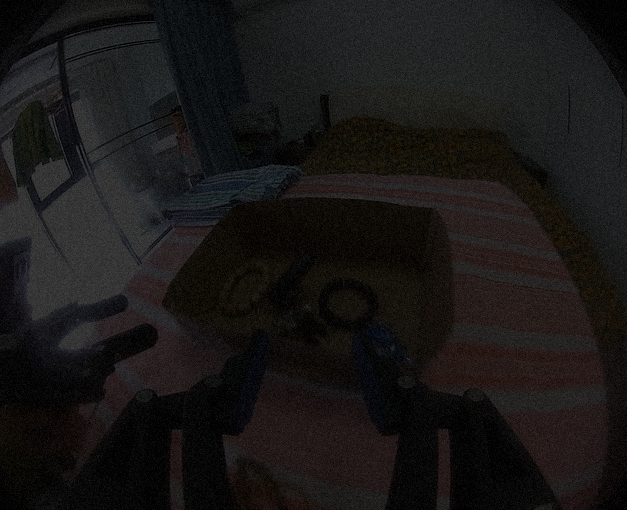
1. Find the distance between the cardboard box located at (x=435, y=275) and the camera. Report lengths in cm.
24 cm
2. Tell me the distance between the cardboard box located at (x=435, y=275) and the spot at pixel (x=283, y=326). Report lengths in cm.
18 cm
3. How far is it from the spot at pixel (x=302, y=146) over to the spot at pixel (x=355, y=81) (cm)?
87 cm
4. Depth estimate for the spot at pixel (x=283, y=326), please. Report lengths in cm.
27 cm
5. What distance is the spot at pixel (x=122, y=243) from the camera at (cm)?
133 cm
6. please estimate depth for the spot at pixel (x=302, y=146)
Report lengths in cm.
219 cm
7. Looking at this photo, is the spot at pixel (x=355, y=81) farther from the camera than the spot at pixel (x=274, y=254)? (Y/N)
Y
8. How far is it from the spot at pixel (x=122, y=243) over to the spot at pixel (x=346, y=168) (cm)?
164 cm
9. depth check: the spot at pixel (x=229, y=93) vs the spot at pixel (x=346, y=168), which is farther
the spot at pixel (x=229, y=93)
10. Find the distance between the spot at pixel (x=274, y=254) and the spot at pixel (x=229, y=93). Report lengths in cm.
236 cm
